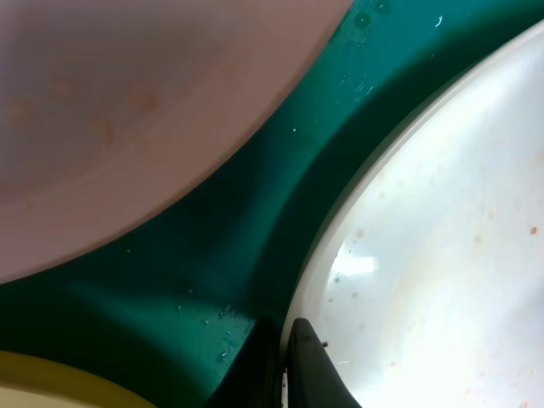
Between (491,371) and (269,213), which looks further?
(491,371)

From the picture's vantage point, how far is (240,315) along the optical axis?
3.90 inches

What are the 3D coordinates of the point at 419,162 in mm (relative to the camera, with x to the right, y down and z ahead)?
(36, -10, 87)

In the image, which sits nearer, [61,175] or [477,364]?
[61,175]

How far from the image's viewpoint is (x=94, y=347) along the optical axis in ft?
0.317

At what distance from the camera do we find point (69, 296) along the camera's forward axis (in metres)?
0.090

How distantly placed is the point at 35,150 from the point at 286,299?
68mm

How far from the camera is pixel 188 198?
0.281 feet

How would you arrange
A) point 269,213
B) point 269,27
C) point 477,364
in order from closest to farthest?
point 269,27
point 269,213
point 477,364

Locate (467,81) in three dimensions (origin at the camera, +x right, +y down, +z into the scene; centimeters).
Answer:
(4.5, -2.8, 8.2)

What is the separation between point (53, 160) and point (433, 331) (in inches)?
4.35

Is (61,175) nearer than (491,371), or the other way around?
(61,175)

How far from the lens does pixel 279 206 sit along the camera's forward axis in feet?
0.293

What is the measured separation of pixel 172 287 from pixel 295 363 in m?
0.039

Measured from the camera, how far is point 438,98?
0.083 metres

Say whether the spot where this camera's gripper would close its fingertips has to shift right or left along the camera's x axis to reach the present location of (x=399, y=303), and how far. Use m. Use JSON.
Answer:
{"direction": "right", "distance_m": 0.034}

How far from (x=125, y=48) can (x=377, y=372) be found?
0.356ft

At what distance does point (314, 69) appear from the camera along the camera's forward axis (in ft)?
0.256

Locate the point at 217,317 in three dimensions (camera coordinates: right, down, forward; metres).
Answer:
(-0.015, 0.030, 0.098)

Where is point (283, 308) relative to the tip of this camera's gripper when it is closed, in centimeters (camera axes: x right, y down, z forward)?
(0.1, -0.5, 0.6)

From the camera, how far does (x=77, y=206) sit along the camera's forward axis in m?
0.076

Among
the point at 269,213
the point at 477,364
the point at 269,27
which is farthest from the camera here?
the point at 477,364

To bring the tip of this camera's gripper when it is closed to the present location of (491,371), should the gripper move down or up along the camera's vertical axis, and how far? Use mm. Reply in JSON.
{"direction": "down", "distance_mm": 23}

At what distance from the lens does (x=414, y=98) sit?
83 millimetres

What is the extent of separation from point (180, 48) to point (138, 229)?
0.041 metres

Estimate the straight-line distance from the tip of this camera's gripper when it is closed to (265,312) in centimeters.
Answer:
0.8
